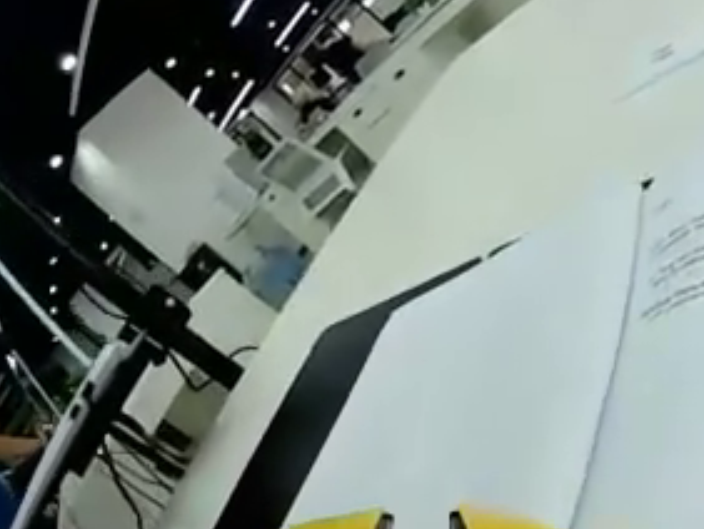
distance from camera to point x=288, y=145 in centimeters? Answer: 321.4
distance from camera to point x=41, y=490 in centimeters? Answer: 38.3
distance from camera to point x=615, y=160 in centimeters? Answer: 23.1
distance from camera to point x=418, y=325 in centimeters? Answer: 28.2
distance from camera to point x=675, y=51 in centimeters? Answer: 25.0
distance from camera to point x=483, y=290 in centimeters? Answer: 24.4
